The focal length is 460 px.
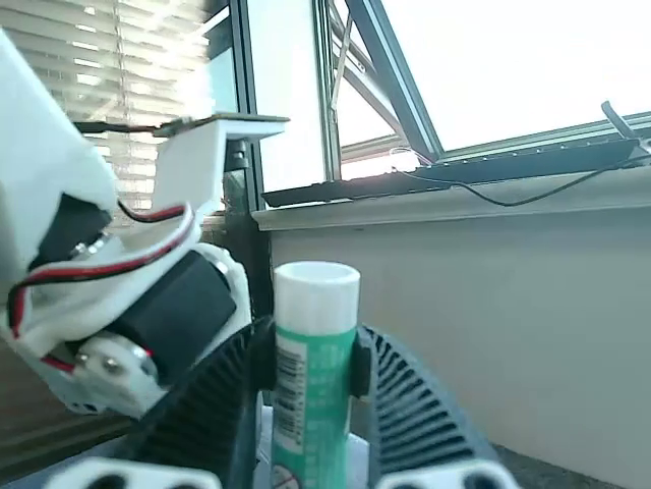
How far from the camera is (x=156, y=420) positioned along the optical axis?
3.34 inches

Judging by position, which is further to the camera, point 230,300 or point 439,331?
point 439,331

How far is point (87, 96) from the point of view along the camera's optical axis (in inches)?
23.31

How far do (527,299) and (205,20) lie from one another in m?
0.601

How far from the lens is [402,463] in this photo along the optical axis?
0.080m

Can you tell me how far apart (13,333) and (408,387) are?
0.094m

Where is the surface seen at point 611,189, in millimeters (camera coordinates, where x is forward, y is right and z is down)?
(345, 206, -41)

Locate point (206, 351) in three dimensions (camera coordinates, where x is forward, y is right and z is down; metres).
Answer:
(0.132, -0.038, 0.031)

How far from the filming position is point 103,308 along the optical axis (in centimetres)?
10.7

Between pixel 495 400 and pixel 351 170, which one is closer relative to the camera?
pixel 495 400

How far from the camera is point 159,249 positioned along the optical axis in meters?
0.115

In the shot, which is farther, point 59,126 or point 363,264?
point 363,264

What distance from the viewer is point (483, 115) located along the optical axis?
88.7 centimetres

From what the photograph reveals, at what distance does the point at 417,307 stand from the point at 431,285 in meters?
0.037

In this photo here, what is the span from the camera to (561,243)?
1.361 ft

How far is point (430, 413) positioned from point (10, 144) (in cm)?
10.3

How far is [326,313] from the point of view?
0.110m
